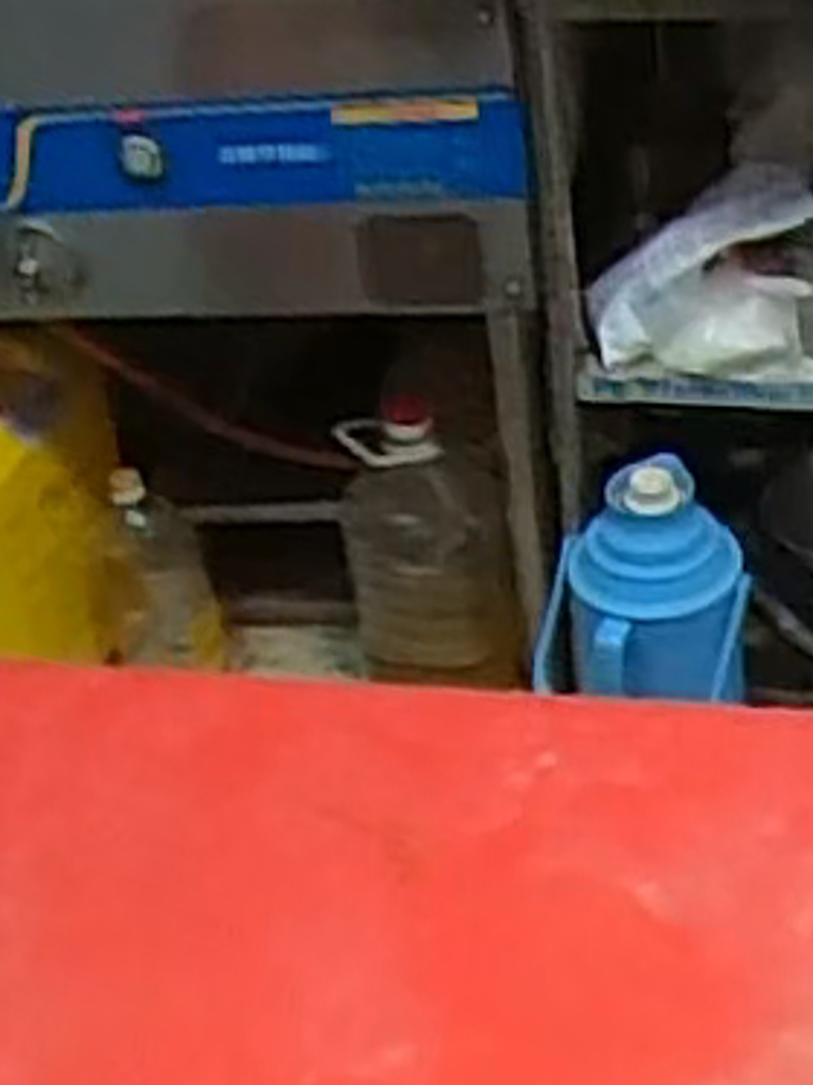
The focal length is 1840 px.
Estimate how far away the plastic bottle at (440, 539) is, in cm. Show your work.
Opposite edges: (399, 393), (450, 684)
Actual size ≈ 28.9 cm
Apparent size = √((450 − 399)² + (684 − 393)²) = 295 px
Depth = focal length × actual size ÷ apparent size = 1840 × 28.9 ÷ 295 = 180.3 cm
